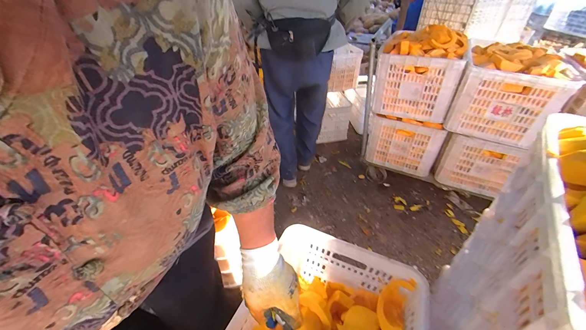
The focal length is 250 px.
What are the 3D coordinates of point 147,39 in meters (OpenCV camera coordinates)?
(-0.093, -0.081, 0.161)

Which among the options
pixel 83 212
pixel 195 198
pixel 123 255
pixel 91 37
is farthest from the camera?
pixel 195 198

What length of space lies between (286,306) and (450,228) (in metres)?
1.246

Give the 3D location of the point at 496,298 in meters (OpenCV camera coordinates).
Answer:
(0.321, 0.210, 0.395)

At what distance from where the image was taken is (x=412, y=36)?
1253 millimetres

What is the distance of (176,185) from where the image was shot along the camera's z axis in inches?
9.11

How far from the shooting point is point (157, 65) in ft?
0.572

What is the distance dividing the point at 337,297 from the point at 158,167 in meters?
0.620

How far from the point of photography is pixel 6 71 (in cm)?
12.3

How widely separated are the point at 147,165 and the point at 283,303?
273 mm

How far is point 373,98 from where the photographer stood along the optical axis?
129.0cm

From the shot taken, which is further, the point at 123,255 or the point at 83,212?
the point at 123,255

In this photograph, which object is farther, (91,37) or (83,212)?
(83,212)

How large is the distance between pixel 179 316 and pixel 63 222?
1.706 feet

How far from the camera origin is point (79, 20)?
0.135 metres

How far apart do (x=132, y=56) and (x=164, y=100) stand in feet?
0.113

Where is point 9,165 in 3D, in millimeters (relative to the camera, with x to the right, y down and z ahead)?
(-157, 0, 138)

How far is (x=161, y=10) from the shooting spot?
0.519ft

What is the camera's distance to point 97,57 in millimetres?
147

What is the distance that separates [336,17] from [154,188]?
1.066 m

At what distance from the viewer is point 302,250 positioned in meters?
0.713

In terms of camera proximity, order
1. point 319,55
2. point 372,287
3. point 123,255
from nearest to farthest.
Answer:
point 123,255 < point 372,287 < point 319,55

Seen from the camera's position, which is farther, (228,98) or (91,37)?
(228,98)
